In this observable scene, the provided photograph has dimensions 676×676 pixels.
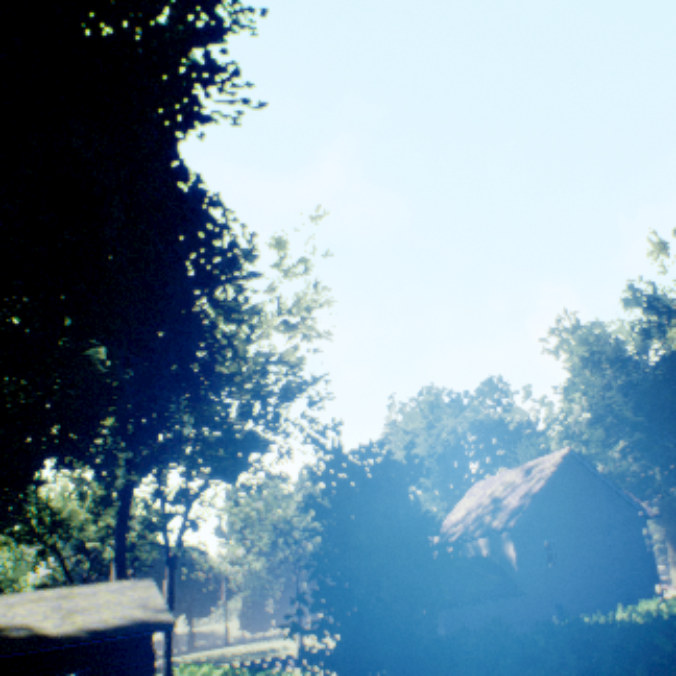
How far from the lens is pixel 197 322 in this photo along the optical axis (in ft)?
75.2

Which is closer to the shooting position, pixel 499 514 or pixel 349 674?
pixel 349 674

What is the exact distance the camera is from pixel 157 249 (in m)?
21.0

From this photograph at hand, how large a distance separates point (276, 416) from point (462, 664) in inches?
1014

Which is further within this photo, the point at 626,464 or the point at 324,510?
the point at 626,464

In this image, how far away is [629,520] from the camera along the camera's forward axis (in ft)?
128

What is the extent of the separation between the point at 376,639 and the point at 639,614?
13.0 m

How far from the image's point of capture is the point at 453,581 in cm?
3450

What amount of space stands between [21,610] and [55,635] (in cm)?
355

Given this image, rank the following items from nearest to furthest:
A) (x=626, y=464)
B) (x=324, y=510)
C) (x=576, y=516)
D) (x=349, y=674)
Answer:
(x=349, y=674)
(x=324, y=510)
(x=576, y=516)
(x=626, y=464)

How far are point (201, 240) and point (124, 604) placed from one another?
14.3 meters

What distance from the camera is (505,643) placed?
12935 millimetres

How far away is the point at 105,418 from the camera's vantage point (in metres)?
29.9

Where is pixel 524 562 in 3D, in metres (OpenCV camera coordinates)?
(10.35, 12.51, 35.19)

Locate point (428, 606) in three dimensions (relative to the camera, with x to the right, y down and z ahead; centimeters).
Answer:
(210, 628, 1504)

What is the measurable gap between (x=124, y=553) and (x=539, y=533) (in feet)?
74.7

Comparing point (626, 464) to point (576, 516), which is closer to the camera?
point (576, 516)

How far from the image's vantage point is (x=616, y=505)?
128 ft

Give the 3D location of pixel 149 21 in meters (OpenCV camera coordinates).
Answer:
(-2.86, -4.94, 11.81)

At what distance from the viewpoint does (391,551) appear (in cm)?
1538

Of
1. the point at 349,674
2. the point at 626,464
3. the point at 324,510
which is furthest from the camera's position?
the point at 626,464

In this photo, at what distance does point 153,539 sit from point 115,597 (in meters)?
11.7

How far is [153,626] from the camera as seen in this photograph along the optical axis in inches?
959
